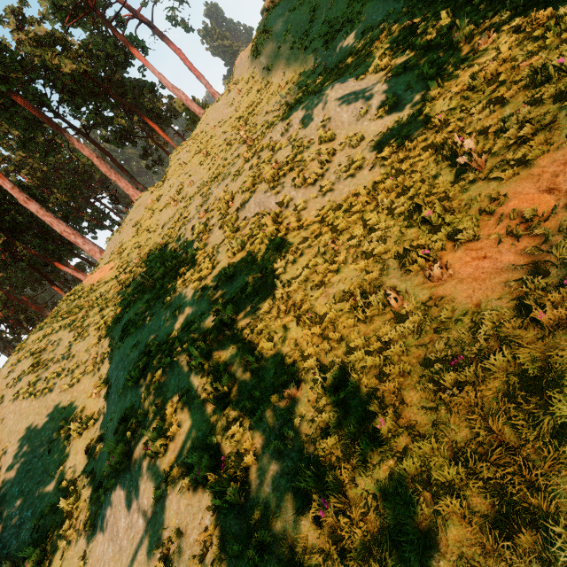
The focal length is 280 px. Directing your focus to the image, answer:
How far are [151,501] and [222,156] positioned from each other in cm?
1808

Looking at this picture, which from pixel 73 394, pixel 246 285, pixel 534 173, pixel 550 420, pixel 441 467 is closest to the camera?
pixel 550 420

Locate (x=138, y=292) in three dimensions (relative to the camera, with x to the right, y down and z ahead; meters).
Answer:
(-6.68, 0.43, 13.08)

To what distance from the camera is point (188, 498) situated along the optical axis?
5043mm

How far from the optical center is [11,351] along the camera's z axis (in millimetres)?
25406

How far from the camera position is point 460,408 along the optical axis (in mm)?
3367

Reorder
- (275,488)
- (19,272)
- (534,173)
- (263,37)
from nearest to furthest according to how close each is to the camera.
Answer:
1. (275,488)
2. (534,173)
3. (263,37)
4. (19,272)

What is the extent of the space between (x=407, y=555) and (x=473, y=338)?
2542 millimetres

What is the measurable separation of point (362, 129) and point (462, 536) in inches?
395

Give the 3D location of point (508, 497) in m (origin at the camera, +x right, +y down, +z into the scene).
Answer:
(2.04, 1.95, 2.58)

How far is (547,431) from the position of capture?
8.91 feet

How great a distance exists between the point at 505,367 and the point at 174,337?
25.1ft

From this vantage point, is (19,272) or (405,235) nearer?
(405,235)

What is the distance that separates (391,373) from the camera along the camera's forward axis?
4121 millimetres

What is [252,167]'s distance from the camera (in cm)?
1259

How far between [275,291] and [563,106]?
6487mm

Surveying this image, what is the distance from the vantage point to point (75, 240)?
24438mm

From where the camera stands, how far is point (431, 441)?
3268mm

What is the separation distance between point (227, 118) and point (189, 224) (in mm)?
12586

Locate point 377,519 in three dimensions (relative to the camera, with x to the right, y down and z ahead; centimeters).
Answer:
(106, 266, 319)

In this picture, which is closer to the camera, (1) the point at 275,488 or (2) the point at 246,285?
(1) the point at 275,488

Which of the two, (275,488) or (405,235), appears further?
(405,235)

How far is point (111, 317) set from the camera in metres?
13.6
